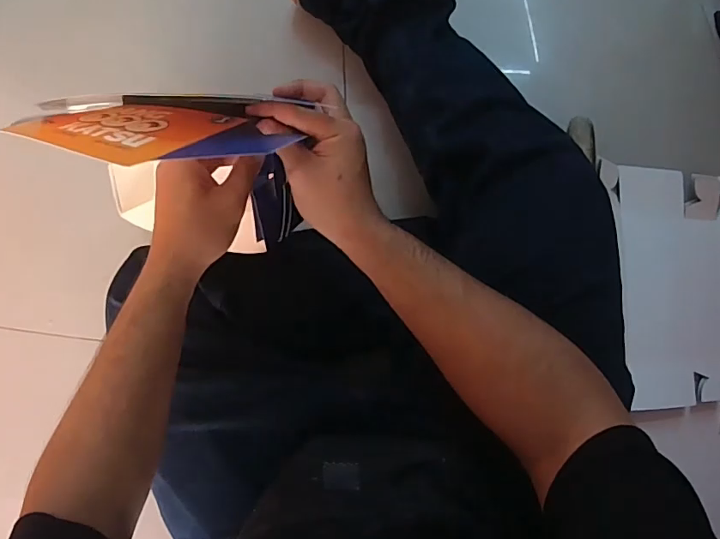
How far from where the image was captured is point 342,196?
39.7cm

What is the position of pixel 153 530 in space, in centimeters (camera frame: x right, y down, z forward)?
(-19.1, 27.1, 45.8)

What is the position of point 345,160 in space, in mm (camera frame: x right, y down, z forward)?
(-9, -82, 396)

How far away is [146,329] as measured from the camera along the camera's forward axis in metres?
0.344

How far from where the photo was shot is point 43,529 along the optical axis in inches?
10.85

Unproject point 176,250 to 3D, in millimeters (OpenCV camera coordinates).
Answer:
(-129, -13, 357)

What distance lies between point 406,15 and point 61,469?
54.5cm

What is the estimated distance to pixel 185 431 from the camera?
0.440 metres

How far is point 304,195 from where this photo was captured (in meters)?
0.403

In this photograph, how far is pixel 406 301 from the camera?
393mm

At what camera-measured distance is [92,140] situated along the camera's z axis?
326 mm

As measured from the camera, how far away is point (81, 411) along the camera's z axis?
1.069 ft

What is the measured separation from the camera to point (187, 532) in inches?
17.63
